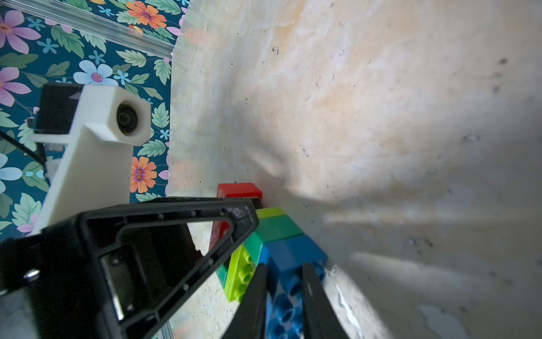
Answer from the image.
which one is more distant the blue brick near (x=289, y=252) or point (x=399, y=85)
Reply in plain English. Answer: That's the blue brick near (x=289, y=252).
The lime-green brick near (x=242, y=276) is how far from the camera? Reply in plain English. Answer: Maybe 118 millimeters.
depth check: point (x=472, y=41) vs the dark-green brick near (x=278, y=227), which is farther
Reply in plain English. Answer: It's the dark-green brick near (x=278, y=227).
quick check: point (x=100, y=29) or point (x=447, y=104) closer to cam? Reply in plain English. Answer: Going with point (x=447, y=104).
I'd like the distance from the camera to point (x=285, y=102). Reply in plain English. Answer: That's 134 millimeters.
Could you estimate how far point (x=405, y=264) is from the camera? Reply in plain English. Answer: Looks like 76 millimeters.
